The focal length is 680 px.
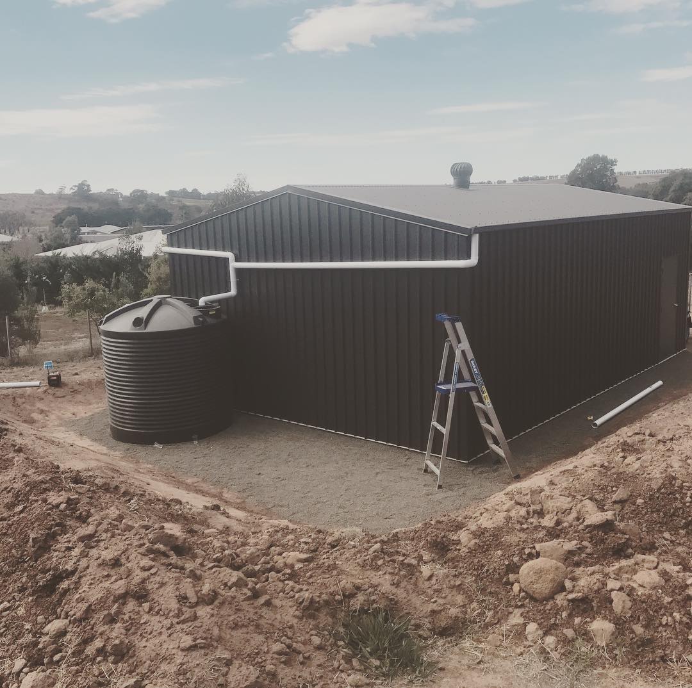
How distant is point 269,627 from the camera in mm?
4676

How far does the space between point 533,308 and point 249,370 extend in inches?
199

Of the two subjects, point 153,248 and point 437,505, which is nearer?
point 437,505

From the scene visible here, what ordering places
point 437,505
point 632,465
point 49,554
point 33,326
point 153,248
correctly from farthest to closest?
point 153,248 → point 33,326 → point 437,505 → point 632,465 → point 49,554

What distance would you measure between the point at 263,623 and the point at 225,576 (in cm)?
56

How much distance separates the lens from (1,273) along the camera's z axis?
77.0 feet

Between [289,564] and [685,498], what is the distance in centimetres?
341

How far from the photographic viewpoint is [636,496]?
19.6 ft

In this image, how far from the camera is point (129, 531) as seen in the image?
5781 mm

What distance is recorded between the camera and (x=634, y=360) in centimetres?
1440

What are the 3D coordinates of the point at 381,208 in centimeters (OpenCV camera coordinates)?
(51, -195, 977)

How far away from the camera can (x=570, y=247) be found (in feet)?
38.2

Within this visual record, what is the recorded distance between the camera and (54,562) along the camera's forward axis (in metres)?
5.38

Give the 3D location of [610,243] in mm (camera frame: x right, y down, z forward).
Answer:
(5070, -1919, 12992)

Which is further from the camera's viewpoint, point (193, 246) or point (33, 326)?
point (33, 326)

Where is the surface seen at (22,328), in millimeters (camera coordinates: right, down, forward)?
(-10451, -486, 21906)

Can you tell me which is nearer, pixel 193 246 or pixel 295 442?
pixel 295 442

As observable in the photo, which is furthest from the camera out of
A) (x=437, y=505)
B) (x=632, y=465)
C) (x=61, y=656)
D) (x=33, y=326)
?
(x=33, y=326)

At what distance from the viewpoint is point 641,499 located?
5.91m

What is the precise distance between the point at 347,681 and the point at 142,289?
2809cm

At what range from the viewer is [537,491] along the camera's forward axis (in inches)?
253

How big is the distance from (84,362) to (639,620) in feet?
52.3

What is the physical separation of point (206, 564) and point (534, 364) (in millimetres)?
7015
